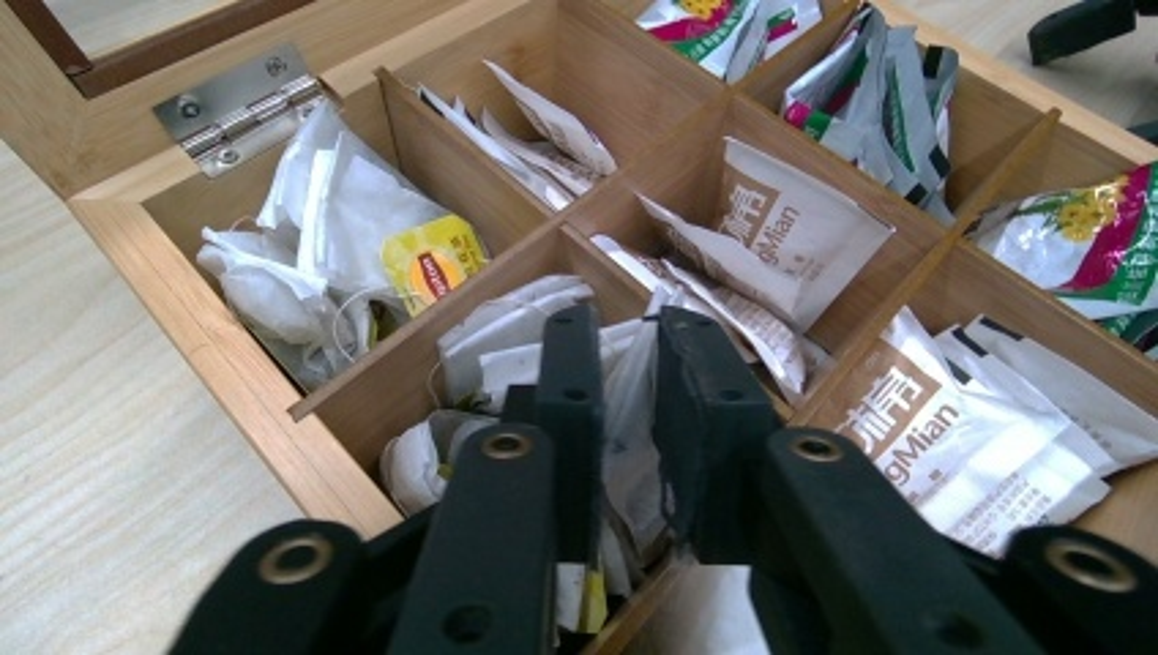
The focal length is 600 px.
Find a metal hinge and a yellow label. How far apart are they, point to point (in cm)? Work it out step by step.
Metal hinge: pixel (238, 115), depth ≈ 15.1 cm
Yellow label: pixel (432, 255), depth ≈ 14.9 cm
Difference in the image plane ≈ 6.2 cm
Depth difference = 15.1 − 14.9 = 0.2 cm
Total distance = √(difference in the image plane² + depth difference²) = √(6.2² + 0.2²) = 6.2 cm
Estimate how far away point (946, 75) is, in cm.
18.3
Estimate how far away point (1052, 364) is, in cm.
14.3
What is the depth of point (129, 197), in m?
0.136
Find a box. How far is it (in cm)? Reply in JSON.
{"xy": [569, 45], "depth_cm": 19.8}
